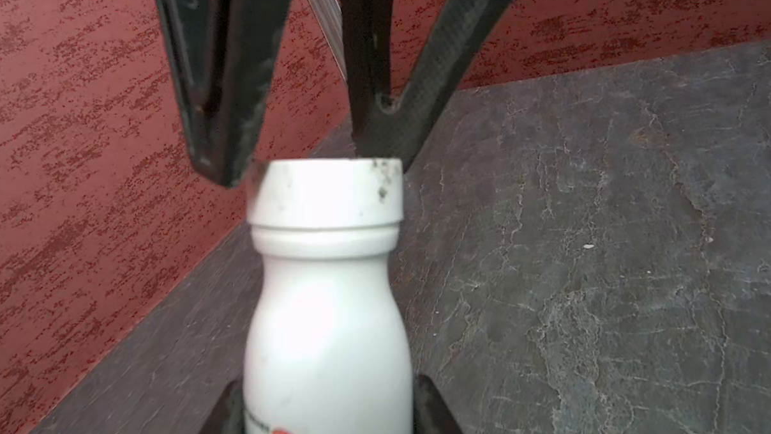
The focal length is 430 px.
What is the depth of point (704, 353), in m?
0.22
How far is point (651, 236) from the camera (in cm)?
28.4
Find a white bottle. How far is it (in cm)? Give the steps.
Position in the image: (326, 365)
Edge pixels: (246, 351), (408, 350)
Size in pixels = sqrt((408 - 246)^2 + (351 - 350)^2) = 162 px
Actual size ≈ 3.0 cm
Distance = focal length * actual size / size in pixels = 430 * 3.0 / 162 = 8.0 cm
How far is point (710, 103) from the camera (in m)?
0.36
